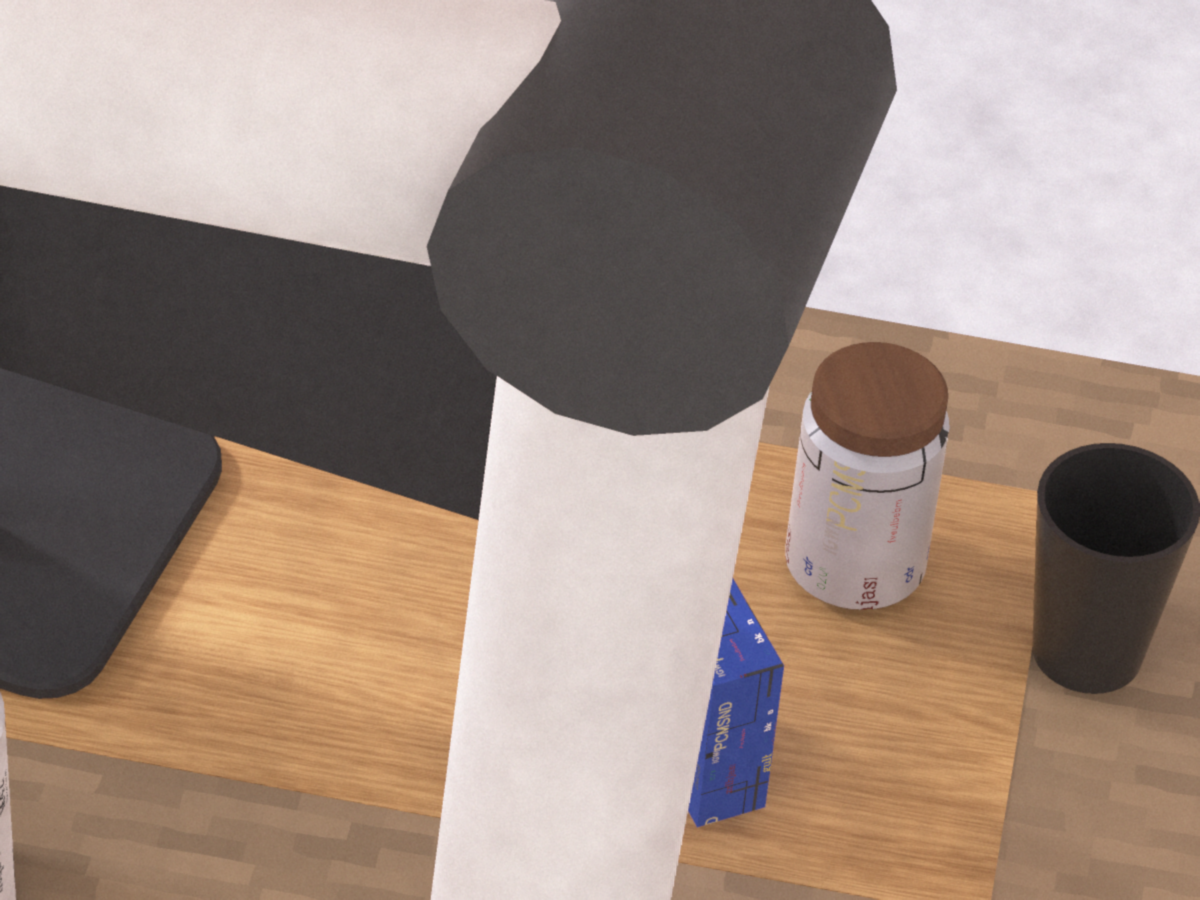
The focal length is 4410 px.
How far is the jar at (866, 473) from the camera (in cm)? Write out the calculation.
True size ~ 12.0 cm
Endpoints: (845, 607), (888, 343)
Size in pixels = sqrt((888 - 845)**2 + (607 - 343)**2) = 267 px
Distance = focal length * true size / size in pixels = 4410 * 12.0 / 267 = 198.2 cm
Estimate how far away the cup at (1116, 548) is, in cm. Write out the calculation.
True size ~ 10.8 cm
Endpoints: (1112, 690), (1120, 444)
Size in pixels = sqrt((1120 - 1112)**2 + (690 - 444)**2) = 246 px
Distance = focal length * true size / size in pixels = 4410 * 10.8 / 246 = 193.6 cm
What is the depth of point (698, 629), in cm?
120.1
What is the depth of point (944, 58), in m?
3.445
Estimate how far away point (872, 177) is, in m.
3.344
